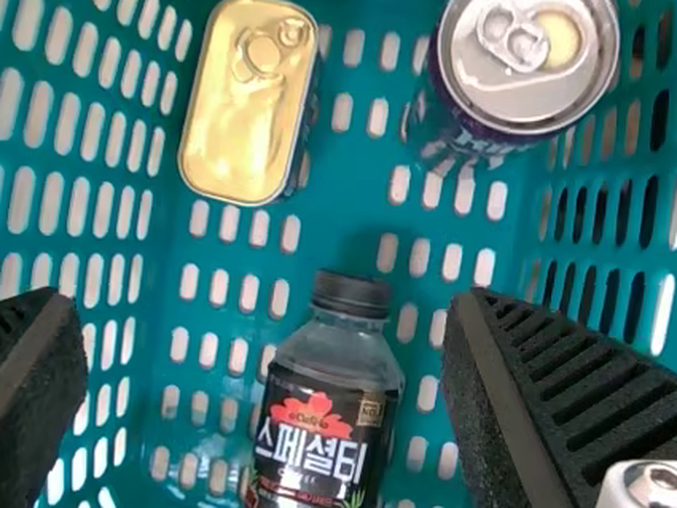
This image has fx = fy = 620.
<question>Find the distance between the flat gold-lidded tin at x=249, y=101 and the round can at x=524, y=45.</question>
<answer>15 cm</answer>
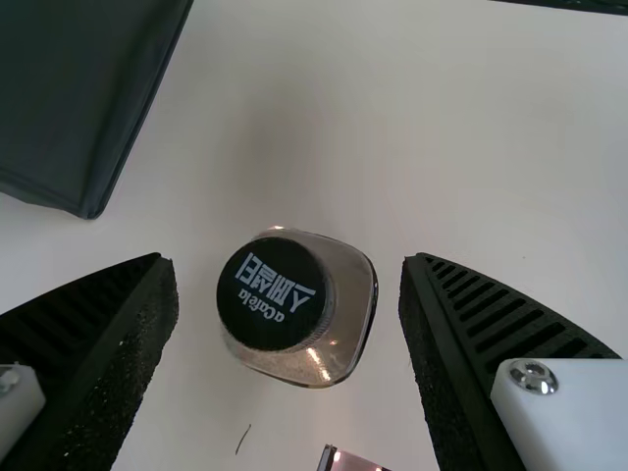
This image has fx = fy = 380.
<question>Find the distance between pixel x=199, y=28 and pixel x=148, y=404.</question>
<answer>33 cm</answer>
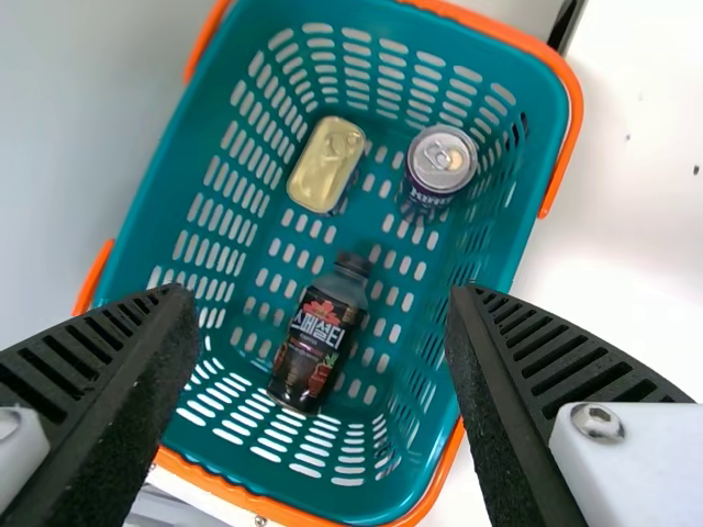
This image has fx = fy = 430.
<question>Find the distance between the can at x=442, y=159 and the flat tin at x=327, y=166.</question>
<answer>15 cm</answer>
